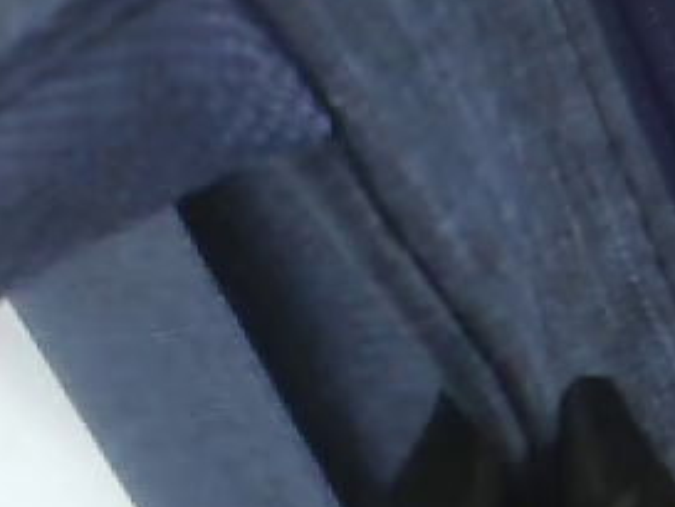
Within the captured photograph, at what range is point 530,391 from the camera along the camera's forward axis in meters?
0.106

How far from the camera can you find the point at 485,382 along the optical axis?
10.7 cm

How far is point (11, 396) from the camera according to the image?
0.280 m

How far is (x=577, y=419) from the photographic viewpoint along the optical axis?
10.5cm

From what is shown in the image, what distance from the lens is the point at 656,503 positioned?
0.091 metres
